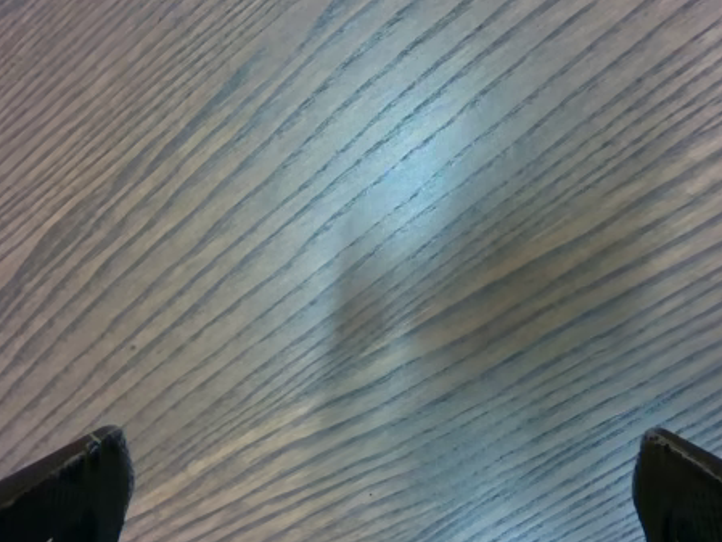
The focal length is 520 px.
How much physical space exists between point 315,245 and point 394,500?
10.9 centimetres

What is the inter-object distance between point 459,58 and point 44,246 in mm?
191

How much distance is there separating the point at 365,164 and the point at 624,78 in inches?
3.79

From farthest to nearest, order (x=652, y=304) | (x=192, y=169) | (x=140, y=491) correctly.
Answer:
(x=140, y=491) > (x=192, y=169) > (x=652, y=304)

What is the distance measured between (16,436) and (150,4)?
0.663 ft

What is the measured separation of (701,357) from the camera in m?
0.183

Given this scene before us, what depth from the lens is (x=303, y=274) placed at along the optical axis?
0.209 m

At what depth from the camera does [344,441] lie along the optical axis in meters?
0.214

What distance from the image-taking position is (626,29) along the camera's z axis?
174 mm

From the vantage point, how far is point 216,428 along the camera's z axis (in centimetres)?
22.5

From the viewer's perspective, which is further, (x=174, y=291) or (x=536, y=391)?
(x=174, y=291)

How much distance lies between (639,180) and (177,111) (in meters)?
0.177

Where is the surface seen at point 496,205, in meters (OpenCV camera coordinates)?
(0.050, -0.024, 0.191)

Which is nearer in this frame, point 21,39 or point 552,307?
point 552,307

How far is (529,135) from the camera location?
0.608 feet

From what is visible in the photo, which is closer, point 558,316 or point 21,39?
point 558,316

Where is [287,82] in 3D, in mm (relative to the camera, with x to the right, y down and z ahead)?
(-28, -72, 200)

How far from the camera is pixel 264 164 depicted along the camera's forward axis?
206mm

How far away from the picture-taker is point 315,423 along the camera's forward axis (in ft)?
0.709

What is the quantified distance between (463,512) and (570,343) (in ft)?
0.264

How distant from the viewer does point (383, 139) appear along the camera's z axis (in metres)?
0.196

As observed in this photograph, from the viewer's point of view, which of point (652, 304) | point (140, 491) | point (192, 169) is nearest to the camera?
point (652, 304)

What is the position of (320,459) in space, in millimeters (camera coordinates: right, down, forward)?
(-16, 78, 218)
